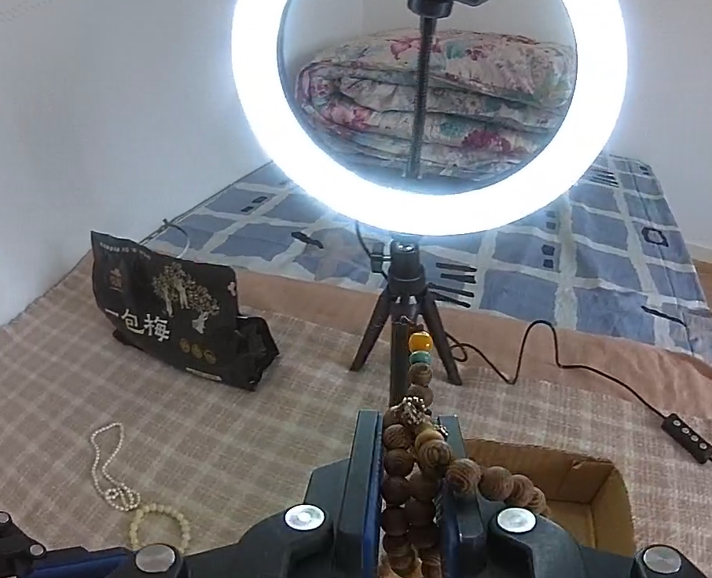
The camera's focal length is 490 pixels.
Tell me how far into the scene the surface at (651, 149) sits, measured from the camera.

Its depth is about 52.2 in.

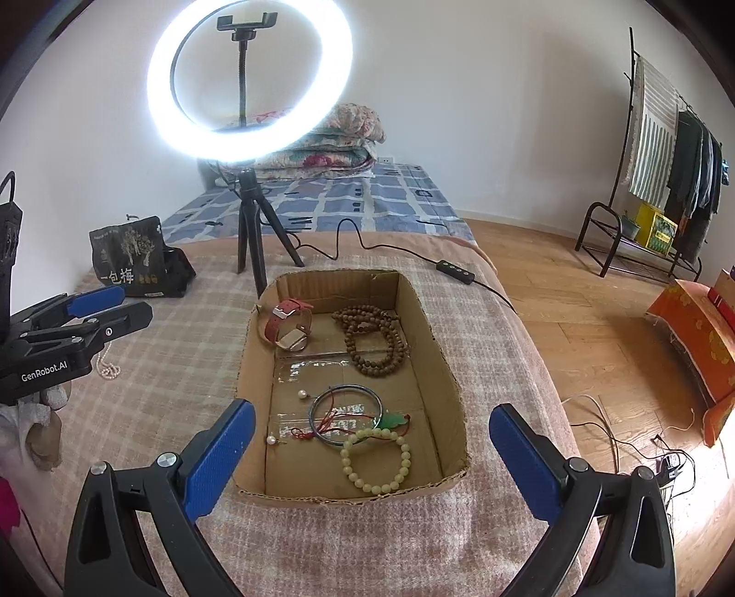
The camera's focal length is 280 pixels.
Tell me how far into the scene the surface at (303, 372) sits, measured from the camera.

Its depth is about 11.8 in.

